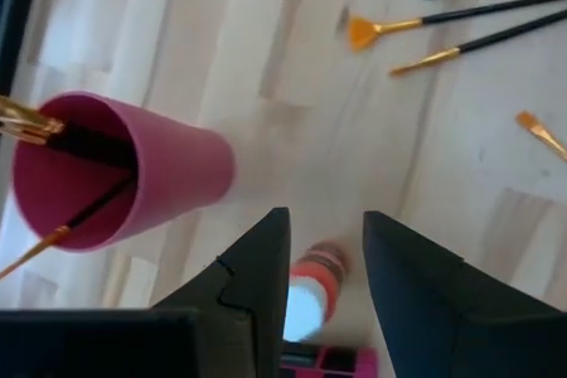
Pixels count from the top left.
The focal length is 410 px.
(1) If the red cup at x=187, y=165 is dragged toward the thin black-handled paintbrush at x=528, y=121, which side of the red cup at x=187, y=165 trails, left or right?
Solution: left
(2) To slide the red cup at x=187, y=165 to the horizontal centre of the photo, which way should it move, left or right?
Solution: right
